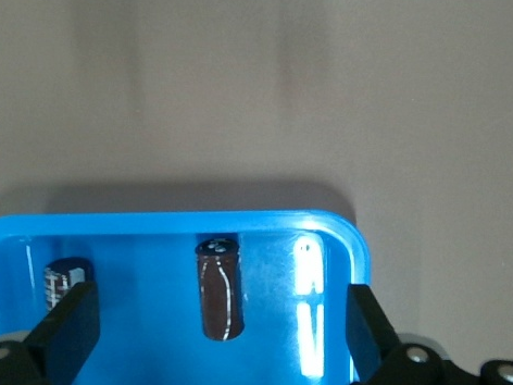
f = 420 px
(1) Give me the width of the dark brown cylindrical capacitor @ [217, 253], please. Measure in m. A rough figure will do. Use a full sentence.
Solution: The real-world width of the dark brown cylindrical capacitor @ [217, 253] is close to 0.03m.
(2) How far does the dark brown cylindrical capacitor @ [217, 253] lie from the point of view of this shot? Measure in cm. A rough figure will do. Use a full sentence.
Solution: Along the camera's viewing axis, the dark brown cylindrical capacitor @ [217, 253] is 27cm out.
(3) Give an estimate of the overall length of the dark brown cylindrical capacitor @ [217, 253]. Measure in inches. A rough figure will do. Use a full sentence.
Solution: The span of the dark brown cylindrical capacitor @ [217, 253] along its longest direction is 3in.
